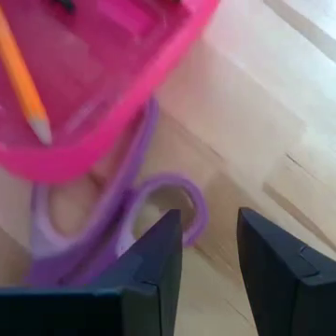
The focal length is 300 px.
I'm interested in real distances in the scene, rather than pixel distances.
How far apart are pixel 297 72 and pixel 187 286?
0.412 feet

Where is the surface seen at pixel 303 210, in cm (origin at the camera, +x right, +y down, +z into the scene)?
(6.7, 2.1, 14.6)

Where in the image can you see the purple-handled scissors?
[119,222]

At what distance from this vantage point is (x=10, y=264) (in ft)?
0.402

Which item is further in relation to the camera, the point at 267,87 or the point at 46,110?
the point at 267,87

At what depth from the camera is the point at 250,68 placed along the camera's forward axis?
159 millimetres

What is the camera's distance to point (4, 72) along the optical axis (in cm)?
13.8

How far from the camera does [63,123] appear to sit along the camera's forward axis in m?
0.136

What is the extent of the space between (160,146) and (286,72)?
83 mm

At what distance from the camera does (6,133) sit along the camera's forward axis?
0.432 ft

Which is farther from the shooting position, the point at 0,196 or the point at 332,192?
the point at 332,192

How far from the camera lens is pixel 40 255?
123 mm

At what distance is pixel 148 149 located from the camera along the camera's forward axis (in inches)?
5.60

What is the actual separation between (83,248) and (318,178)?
117mm

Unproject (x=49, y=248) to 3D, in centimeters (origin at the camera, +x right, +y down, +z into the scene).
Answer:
(-4.8, 3.2, 12.3)

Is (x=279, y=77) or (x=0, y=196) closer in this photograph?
(x=0, y=196)

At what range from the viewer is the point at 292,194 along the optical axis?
14.7 cm

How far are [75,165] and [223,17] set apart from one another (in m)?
0.113
